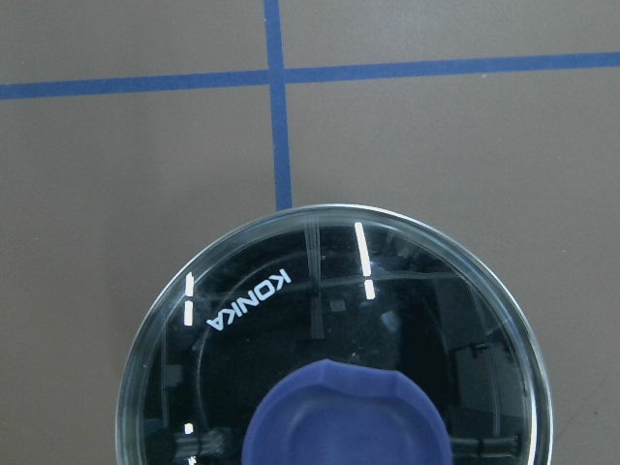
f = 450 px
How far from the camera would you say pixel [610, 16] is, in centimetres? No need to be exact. 30cm.
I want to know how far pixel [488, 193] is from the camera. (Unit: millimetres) 287mm.
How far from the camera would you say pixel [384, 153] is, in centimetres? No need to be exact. 29cm.
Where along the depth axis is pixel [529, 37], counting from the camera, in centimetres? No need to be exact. 30cm.
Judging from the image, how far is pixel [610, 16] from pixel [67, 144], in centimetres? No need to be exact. 37cm.
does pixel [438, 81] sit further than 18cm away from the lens Yes.
